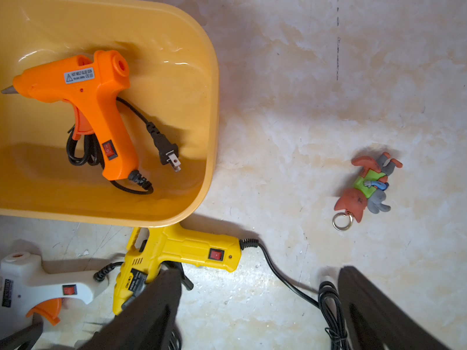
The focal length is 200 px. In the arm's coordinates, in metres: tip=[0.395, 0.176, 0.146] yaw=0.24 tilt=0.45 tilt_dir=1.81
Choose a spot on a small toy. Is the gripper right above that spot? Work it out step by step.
Small toy: at (359, 197)
Going straight down, the gripper lands at: (257, 217)
Error right in the image ~ 0.106 m
Error up in the image ~ 0.026 m
Image right, in the arm's axes = (cos(yaw), sin(yaw)) = (cos(0.24), sin(0.24)) = (0.971, 0.238)
Image up, in the arm's axes = (-sin(yaw), cos(yaw)) = (-0.238, 0.971)
Move = error right * image right + error up * image up = 0.106 * (0.971, 0.238) + 0.026 * (-0.238, 0.971) = (0.097, 0.050) m
New position = tip + move = (0.395, 0.176) + (0.097, 0.050) = (0.492, 0.226) m
Distance to move = sqrt(0.097**2 + 0.050**2) = 0.109 m
Lined up (within 0.02 m)? 0.109 >= 0.02, so no
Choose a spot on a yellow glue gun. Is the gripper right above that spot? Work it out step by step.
Yellow glue gun: at (176, 244)
Going straight down, the gripper lands at: (257, 217)
Error right in the image ~ -0.084 m
Error up in the image ~ -0.021 m
Image right, in the arm's axes = (cos(yaw), sin(yaw)) = (cos(0.24), sin(0.24)) = (0.971, 0.238)
Image up, in the arm's axes = (-sin(yaw), cos(yaw)) = (-0.238, 0.971)
Move = error right * image right + error up * image up = -0.084 * (0.971, 0.238) + (-0.021) * (-0.238, 0.971) = (-0.077, -0.040) m
New position = tip + move = (0.395, 0.176) + (-0.077, -0.040) = (0.318, 0.136) m
Distance to move = sqrt((-0.077)**2 + (-0.040)**2) = 0.087 m
Lined up (within 0.02 m)? 0.087 >= 0.02, so no
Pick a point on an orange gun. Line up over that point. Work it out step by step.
Orange gun: at (75, 80)
Going straight down, the gripper lands at: (257, 217)
Error right in the image ~ -0.163 m
Error up in the image ~ 0.125 m
Image right, in the arm's axes = (cos(yaw), sin(yaw)) = (cos(0.24), sin(0.24)) = (0.971, 0.238)
Image up, in the arm's axes = (-sin(yaw), cos(yaw)) = (-0.238, 0.971)
Move = error right * image right + error up * image up = -0.163 * (0.971, 0.238) + 0.125 * (-0.238, 0.971) = (-0.188, 0.083) m
New position = tip + move = (0.395, 0.176) + (-0.188, 0.083) = (0.207, 0.259) m
Distance to move = sqrt((-0.188)**2 + 0.083**2) = 0.206 m
Lined up before moving (within 0.02 m)? 0.206 >= 0.02, so no
